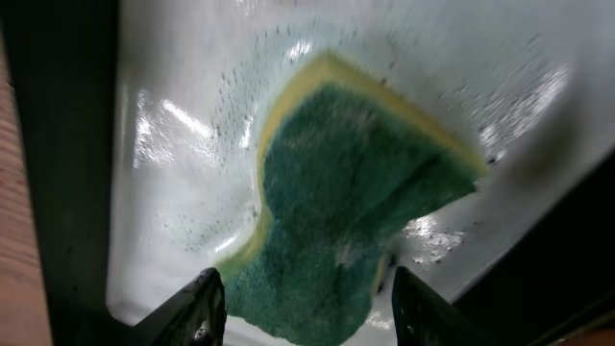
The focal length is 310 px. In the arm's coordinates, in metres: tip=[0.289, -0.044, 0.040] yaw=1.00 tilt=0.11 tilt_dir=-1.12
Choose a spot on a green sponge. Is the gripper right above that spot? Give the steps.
Green sponge: pixel (356, 192)
Spot straight below the gripper: (308, 243)
Gap right in the image: about 0.015 m
Gap up in the image: about 0.021 m
Image right, in the arm's axes = (cos(yaw), sin(yaw)) = (cos(1.00), sin(1.00)) = (0.540, 0.841)
Image up, in the arm's axes = (-sin(yaw), cos(yaw)) = (-0.841, 0.540)
Move = gap right * image right + gap up * image up = 0.015 * (0.540, 0.841) + 0.021 * (-0.841, 0.540) = (-0.010, 0.024) m
Target = tip + move = (0.289, -0.044) + (-0.010, 0.024) = (0.279, -0.020) m
Distance to move = sqrt((-0.010)^2 + 0.024^2) = 0.026 m
Lined up (within 0.02 m)? 0.026 >= 0.02, so no
